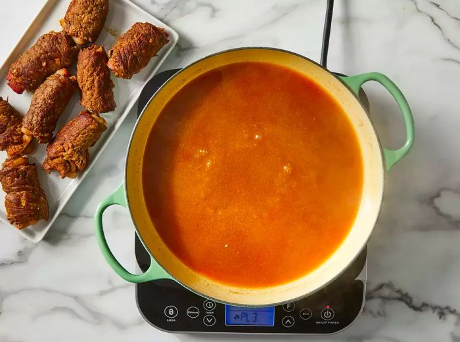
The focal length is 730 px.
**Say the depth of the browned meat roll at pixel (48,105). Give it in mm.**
921

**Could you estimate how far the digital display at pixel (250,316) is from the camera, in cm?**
90.0

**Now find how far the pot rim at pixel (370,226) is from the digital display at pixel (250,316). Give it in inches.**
7.4

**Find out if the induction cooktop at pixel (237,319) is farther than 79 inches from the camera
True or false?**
false

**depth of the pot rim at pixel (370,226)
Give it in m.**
0.838

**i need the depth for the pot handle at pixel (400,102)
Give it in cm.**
82.4

